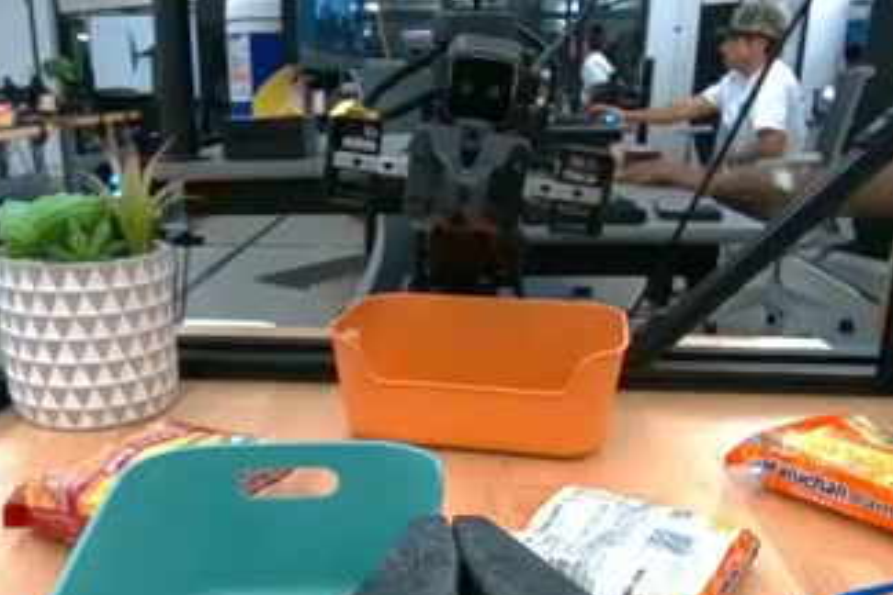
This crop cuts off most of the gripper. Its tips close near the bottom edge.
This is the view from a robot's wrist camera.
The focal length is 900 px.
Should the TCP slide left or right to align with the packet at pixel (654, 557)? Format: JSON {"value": "right"}
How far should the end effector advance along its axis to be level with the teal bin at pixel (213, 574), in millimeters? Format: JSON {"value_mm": 289}
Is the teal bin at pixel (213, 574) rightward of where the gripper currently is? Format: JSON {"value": false}
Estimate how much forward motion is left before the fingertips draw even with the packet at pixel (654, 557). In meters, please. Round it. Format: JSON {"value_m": 0.27}
